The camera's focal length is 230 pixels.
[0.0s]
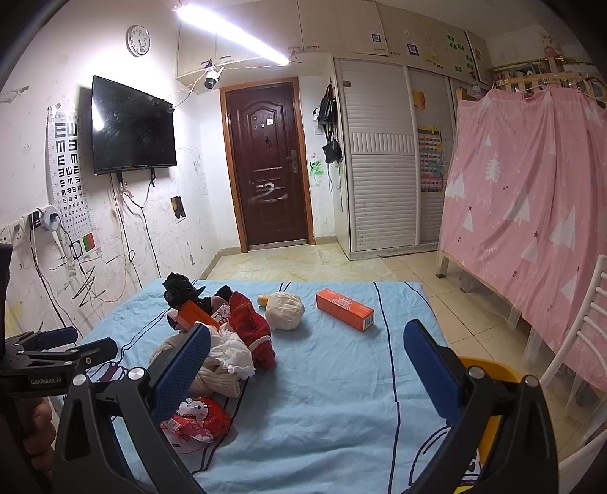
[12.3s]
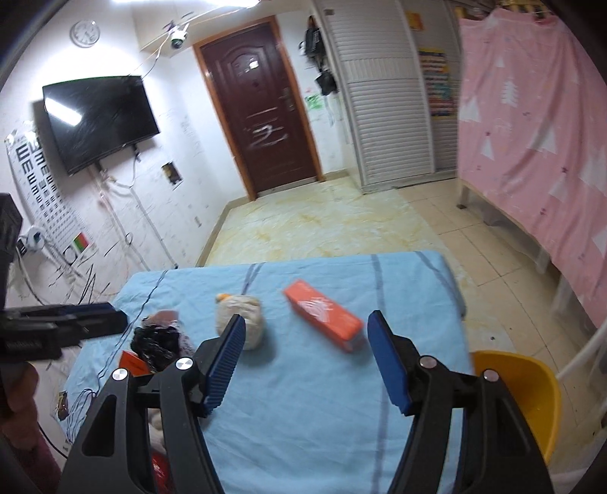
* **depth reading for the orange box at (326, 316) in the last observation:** 8 in
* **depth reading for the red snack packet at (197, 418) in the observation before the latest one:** 6 in
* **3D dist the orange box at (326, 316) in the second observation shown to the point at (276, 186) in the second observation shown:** 102 in
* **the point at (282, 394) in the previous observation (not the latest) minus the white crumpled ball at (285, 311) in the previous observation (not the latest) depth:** -4 in
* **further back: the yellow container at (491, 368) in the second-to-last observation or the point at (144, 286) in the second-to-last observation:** the point at (144, 286) in the second-to-last observation
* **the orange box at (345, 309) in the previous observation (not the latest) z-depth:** 12 in
